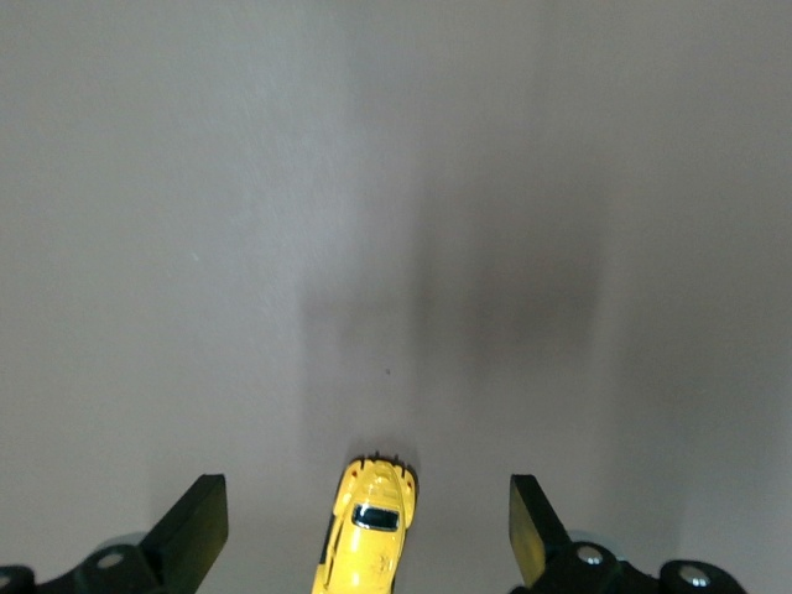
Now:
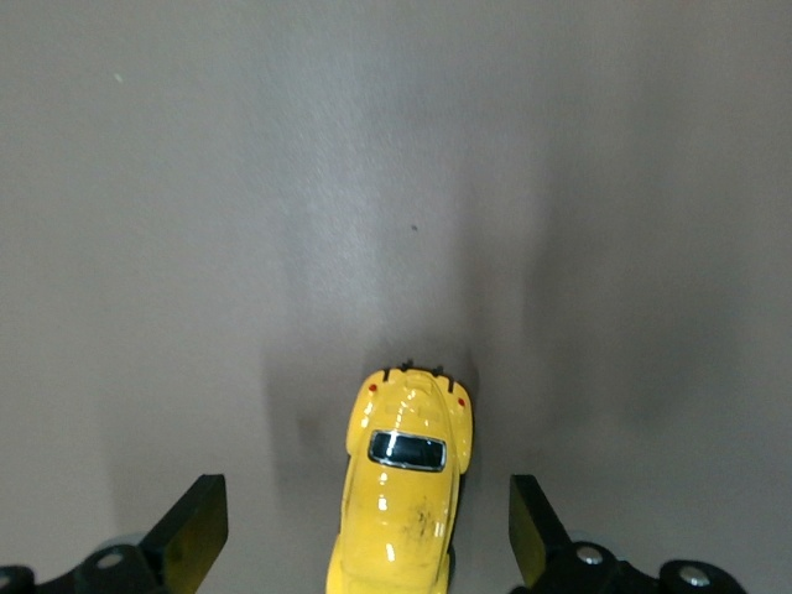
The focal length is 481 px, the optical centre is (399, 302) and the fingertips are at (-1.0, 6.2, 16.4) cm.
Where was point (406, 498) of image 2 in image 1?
[373, 548]
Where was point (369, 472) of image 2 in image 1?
[350, 530]
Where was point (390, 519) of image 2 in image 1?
[362, 560]
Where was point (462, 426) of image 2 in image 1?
[409, 501]
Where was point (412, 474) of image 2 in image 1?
[378, 533]
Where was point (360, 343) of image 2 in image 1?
[345, 439]
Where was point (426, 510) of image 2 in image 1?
[385, 555]
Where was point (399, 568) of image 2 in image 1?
[364, 589]
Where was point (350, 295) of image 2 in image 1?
[341, 408]
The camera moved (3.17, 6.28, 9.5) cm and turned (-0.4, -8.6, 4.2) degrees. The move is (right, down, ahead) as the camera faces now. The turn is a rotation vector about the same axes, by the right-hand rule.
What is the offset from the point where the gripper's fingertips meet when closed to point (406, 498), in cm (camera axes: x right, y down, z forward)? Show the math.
Match in image 1: (373, 548)
Lens distortion: small
Corrected for the turn = (373, 548) rotated by (0.4, 8.6, -4.2) degrees = (463, 544)
Disparity in x = 463 - 406 = 57 px
Pixels from centre = 463 - 399 = 64 px
Depth = (focal length * move right - pixels from centre * move ahead) / disparity = (481 * 3.17 - 64 * 9.5) / 57 = (1524.77 - 608) / 57 = 916.77 / 57 = 16.1 cm
Right of the camera = (x - centre x) * depth / focal length = (406 - 399) * 16.1 / 481 = 0.2 cm
Down from the camera = (y - centre y) * depth / focal length = (498 - 302) * 16.1 / 481 = 6.6 cm
Offset = (right, down, depth) - fingertips = (0.2, 6.6, 16.1) - (-1.0, 6.2, 16.4) = (1.2, 0.4, -0.3) cm
Between the fingers? yes
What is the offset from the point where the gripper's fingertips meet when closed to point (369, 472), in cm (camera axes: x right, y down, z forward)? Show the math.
Match in image 1: (350, 530)
Lens distortion: small
Corrected for the turn = (350, 530) rotated by (0.4, 8.6, -4.2) degrees = (439, 526)
Disparity in x = 439 - 369 = 70 px
Pixels from centre = 439 - 399 = 40 px
Depth = (focal length * move right - pixels from centre * move ahead) / disparity = (481 * 3.17 - 40 * 9.5) / 70 = (1524.77 - 380) / 70 = 1144.77 / 70 = 16.4 cm
Right of the camera = (x - centre x) * depth / focal length = (369 - 399) * 16.4 / 481 = -1.0 cm
Down from the camera = (y - centre y) * depth / focal length = (472 - 302) * 16.4 / 481 = 5.8 cm
Offset = (right, down, depth) - fingertips = (-1.0, 5.8, 16.4) - (-1.0, 6.2, 16.4) = (0.0, -0.4, 0.0) cm
Between the fingers? yes
